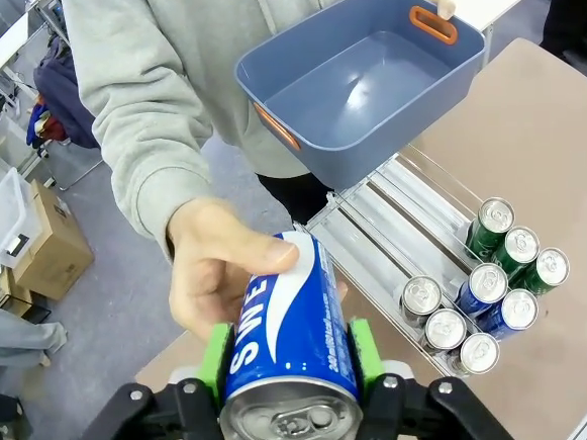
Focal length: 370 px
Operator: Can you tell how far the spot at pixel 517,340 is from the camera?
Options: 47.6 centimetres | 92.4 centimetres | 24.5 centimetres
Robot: 47.6 centimetres
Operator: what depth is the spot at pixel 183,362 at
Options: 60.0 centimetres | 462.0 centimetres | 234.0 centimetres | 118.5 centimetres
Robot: 60.0 centimetres
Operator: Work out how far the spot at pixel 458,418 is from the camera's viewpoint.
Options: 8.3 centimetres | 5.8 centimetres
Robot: 8.3 centimetres
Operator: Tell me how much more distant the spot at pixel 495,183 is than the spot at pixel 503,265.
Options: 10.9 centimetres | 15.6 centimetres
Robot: 15.6 centimetres
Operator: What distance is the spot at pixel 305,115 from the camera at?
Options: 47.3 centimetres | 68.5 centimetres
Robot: 47.3 centimetres
